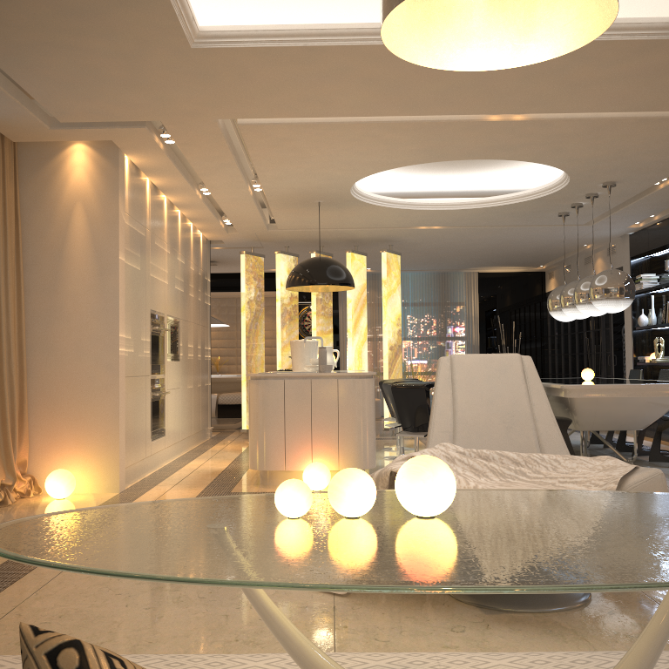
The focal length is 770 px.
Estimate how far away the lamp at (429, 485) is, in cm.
182.4
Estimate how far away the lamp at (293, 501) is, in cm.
182.8
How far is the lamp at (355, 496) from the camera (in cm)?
182.7
